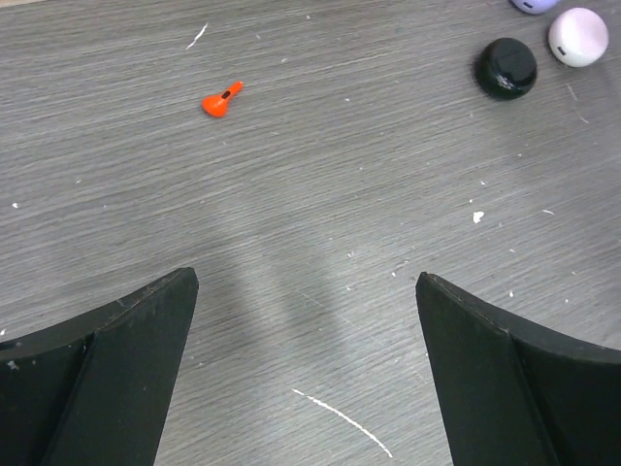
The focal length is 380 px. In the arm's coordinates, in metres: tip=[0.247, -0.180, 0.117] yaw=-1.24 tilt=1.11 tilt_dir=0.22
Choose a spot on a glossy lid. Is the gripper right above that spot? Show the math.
Glossy lid: pixel (506, 68)
Spot straight below the gripper: (272, 293)
Offset right in the image ≈ 0.171 m
Offset up in the image ≈ 0.173 m
Image right, in the arm's axes = (cos(yaw), sin(yaw)) = (cos(-1.24), sin(-1.24)) = (0.325, -0.946)
Image up, in the arm's axes = (-sin(yaw), cos(yaw)) = (0.946, 0.325)
Move = offset right × image right + offset up × image up = 0.171 × (0.325, -0.946) + 0.173 × (0.946, 0.325) = (0.219, -0.106) m
New position = tip + move = (0.247, -0.180) + (0.219, -0.106) = (0.466, -0.286) m
Distance to move = √(0.219² + (-0.106)²) = 0.243 m
Lined up (within 0.02 m)? 0.243 ≥ 0.02, so no
